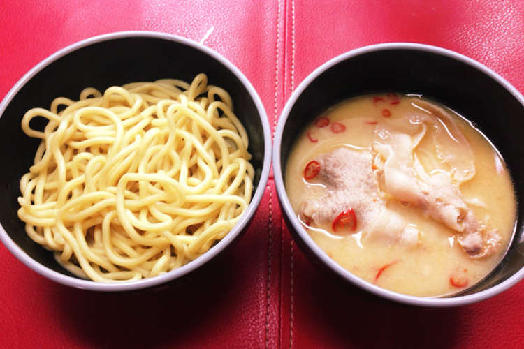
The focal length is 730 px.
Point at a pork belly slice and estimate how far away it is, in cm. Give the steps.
Location: (428, 192)
Opposite edges: (375, 142), (492, 253)
Size in the image = √((492 − 375)² + (253 − 142)²) = 161 px
Real size ≈ 10.0 cm
Depth = focal length × real size ÷ size in the image = 730 × 10.0 ÷ 161 = 45.3 cm
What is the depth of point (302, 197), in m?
0.469
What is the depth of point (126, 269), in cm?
45.4
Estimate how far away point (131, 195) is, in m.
0.457
